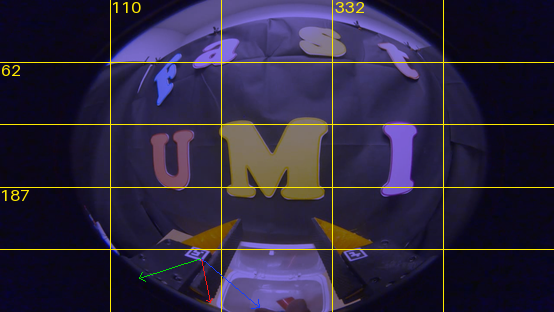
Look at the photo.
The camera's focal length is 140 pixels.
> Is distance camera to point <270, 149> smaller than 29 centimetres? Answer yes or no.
no
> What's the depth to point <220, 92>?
about 42.4 centimetres
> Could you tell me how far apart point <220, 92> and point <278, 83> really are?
about 21.5 centimetres
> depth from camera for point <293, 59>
about 37.7 centimetres
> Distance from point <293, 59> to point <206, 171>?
about 57.7 centimetres
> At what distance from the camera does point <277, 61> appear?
about 38.6 centimetres
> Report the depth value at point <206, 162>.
about 46.1 centimetres
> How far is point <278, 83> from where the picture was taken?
about 40.1 centimetres
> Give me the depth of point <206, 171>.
about 46.5 centimetres
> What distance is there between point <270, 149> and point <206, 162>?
about 24.9 centimetres
